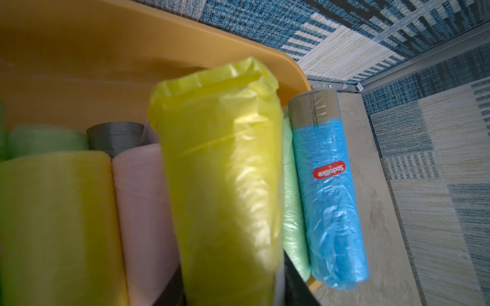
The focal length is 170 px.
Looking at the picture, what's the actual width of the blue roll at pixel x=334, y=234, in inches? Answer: 1.6in.
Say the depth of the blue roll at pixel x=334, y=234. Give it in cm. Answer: 13.4cm.
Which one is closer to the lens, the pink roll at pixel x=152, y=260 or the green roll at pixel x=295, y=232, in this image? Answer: The pink roll.
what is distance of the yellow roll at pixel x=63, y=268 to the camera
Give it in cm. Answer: 7.0cm.
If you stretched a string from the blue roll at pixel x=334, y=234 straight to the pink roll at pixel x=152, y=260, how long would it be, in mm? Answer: 128mm.
